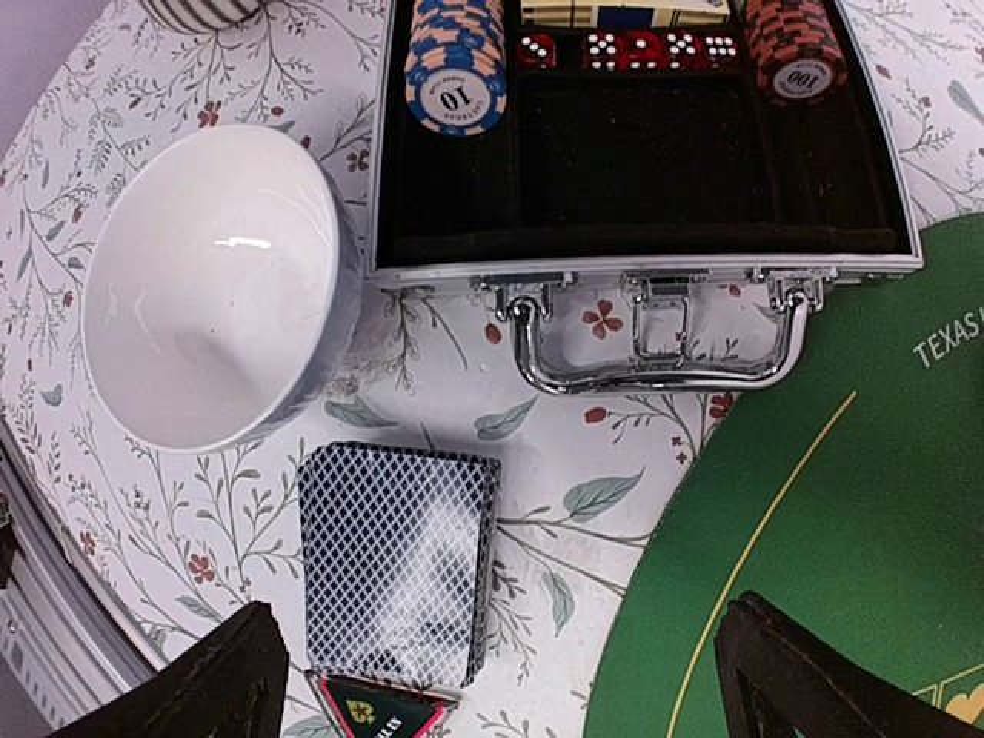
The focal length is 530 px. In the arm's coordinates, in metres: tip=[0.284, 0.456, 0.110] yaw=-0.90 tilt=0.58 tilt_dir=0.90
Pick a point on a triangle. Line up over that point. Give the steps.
Triangle: at (371, 711)
Spot straight below the gripper: (539, 537)
Error right in the picture: about -0.072 m
Error up in the picture: about -0.082 m
Picture right, in the arm's axes = (cos(yaw), sin(yaw)) = (cos(-0.90), sin(-0.90)) = (0.622, -0.783)
Picture up, in the arm's axes = (-sin(yaw), cos(yaw)) = (0.783, 0.622)
Move = error right * picture right + error up * picture up = -0.072 * (0.622, -0.783) + (-0.082) * (0.783, 0.622) = (-0.109, 0.005) m
New position = tip + move = (0.284, 0.456) + (-0.109, 0.005) = (0.175, 0.461) m
Length of the move = sqrt((-0.109)^2 + 0.005^2) = 0.109 m
Lined up before moving (within 0.02 m)? 0.109 >= 0.02, so no
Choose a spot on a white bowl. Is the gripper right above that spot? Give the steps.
White bowl: at (220, 295)
Spot straight below the gripper: (539, 537)
Error right in the picture: about -0.134 m
Error up in the picture: about 0.100 m
Picture right, in the arm's axes = (cos(yaw), sin(yaw)) = (cos(-0.90), sin(-0.90)) = (0.622, -0.783)
Picture up, in the arm's axes = (-sin(yaw), cos(yaw)) = (0.783, 0.622)
Move = error right * picture right + error up * picture up = -0.134 * (0.622, -0.783) + 0.100 * (0.783, 0.622) = (-0.005, 0.167) m
New position = tip + move = (0.284, 0.456) + (-0.005, 0.167) = (0.279, 0.623) m
Length of the move = sqrt((-0.005)^2 + 0.167^2) = 0.167 m
Lined up (within 0.02 m)? 0.167 >= 0.02, so no
